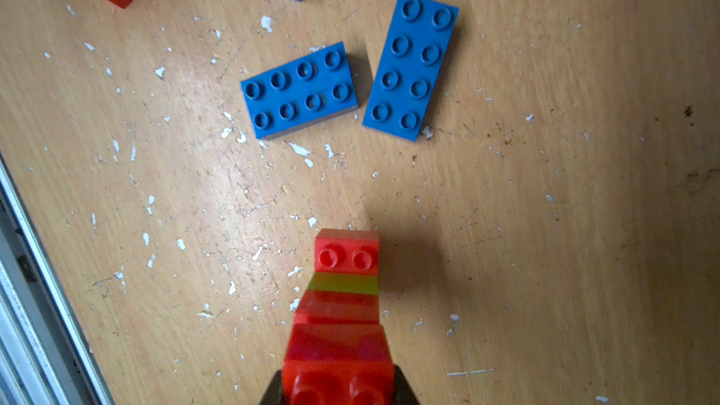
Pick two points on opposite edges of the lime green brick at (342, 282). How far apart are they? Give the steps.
Real size: about 2.9 cm
Endpoints: (311, 280), (377, 285)
Apparent size = sqrt((377 - 311)^2 + (285 - 280)^2) = 66 px
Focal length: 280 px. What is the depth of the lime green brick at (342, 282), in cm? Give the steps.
Distance = focal length * real size / apparent size = 280 * 2.9 / 66 = 12.3 cm
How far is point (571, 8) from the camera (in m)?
0.147
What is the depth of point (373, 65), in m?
0.165
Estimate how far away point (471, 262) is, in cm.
18.2
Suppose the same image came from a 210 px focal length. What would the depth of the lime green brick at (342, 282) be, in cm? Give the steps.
Distance = focal length * real size / apparent size = 210 * 2.9 / 66 = 9.2 cm
